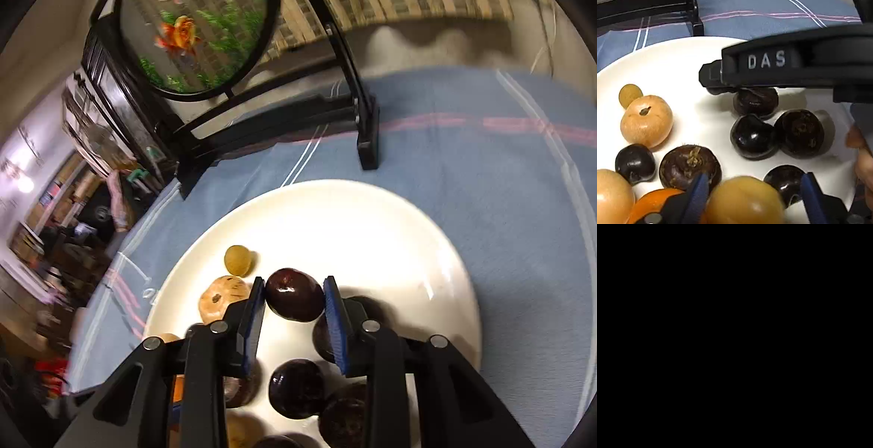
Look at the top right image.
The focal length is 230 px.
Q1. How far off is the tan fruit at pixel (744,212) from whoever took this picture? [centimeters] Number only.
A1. 11.1

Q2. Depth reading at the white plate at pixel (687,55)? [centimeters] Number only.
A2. 25.1

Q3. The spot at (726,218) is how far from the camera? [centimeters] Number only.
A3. 11.2

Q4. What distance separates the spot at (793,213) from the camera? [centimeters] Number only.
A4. 14.1

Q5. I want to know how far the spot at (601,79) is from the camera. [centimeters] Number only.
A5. 20.5

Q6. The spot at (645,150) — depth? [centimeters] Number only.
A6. 15.4

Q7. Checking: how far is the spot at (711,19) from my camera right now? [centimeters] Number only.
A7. 36.3

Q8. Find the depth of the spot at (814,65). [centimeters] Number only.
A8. 7.8

